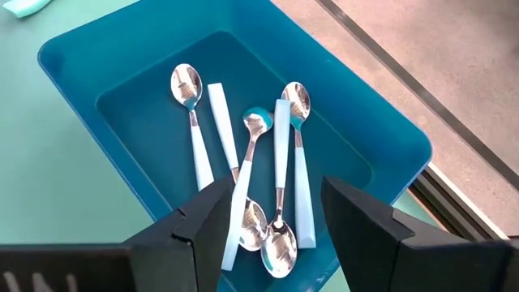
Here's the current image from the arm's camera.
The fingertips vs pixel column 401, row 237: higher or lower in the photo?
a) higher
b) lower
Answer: a)
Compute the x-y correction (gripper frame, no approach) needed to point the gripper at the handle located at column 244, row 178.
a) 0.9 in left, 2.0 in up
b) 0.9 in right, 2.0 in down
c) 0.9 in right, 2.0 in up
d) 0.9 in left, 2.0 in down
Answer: d)
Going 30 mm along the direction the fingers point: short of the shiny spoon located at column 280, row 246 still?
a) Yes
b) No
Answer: a)
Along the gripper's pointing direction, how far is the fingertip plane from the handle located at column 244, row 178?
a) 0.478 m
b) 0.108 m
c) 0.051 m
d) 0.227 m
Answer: b)
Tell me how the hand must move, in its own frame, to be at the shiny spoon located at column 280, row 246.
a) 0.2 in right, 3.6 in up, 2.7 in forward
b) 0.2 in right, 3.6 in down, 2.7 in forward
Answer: b)
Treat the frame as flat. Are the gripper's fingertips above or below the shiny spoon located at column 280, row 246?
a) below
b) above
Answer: b)
